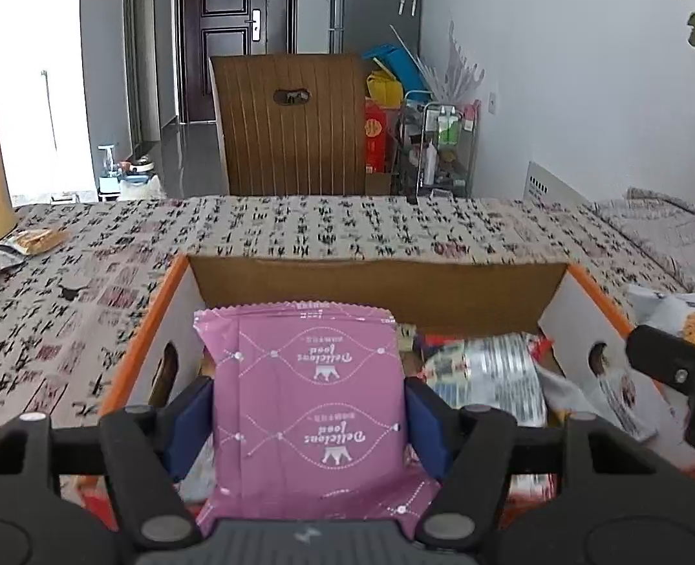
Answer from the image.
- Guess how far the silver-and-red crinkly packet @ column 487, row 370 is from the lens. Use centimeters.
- 27.1 centimeters
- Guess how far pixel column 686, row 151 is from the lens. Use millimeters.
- 825 millimeters
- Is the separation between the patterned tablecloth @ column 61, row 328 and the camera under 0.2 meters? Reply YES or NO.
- NO
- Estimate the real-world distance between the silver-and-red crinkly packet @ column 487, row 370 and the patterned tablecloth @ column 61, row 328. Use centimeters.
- 35.4 centimeters
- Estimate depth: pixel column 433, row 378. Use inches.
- 11.1 inches
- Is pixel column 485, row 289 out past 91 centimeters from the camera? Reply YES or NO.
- NO
